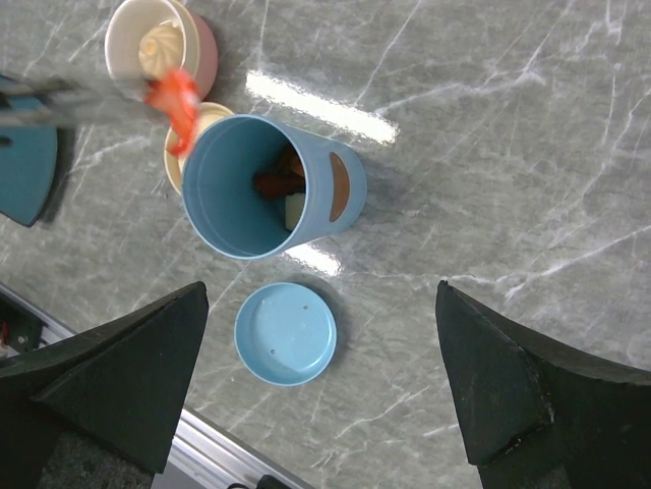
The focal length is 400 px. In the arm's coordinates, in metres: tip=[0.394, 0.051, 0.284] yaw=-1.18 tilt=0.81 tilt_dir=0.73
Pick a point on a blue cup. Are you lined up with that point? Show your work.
Blue cup: at (242, 224)
Spot straight below the gripper: (419, 229)
Error right in the image ~ -0.144 m
Error up in the image ~ 0.008 m
Image right, in the arm's axes = (cos(yaw), sin(yaw)) = (cos(-1.18), sin(-1.18)) = (0.381, -0.925)
Image up, in the arm's axes = (-sin(yaw), cos(yaw)) = (0.925, 0.381)
Move = error right * image right + error up * image up = -0.144 * (0.381, -0.925) + 0.008 * (0.925, 0.381) = (-0.047, 0.136) m
Target = tip + move = (0.394, 0.051) + (-0.047, 0.136) = (0.347, 0.187) m
Length of the move = sqrt((-0.047)**2 + 0.136**2) = 0.144 m
Lined up (within 0.02 m)? 0.144 >= 0.02, so no
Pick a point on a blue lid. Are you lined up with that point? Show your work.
Blue lid: at (286, 330)
Spot straight below the gripper: (419, 229)
Error right in the image ~ -0.144 m
Error up in the image ~ -0.118 m
Image right, in the arm's axes = (cos(yaw), sin(yaw)) = (cos(-1.18), sin(-1.18)) = (0.381, -0.925)
Image up, in the arm's axes = (-sin(yaw), cos(yaw)) = (0.925, 0.381)
Move = error right * image right + error up * image up = -0.144 * (0.381, -0.925) + (-0.118) * (0.925, 0.381) = (-0.164, 0.088) m
Target = tip + move = (0.394, 0.051) + (-0.164, 0.088) = (0.230, 0.139) m
Length of the move = sqrt((-0.164)**2 + 0.088**2) = 0.186 m
Lined up (within 0.02 m)? 0.186 >= 0.02, so no
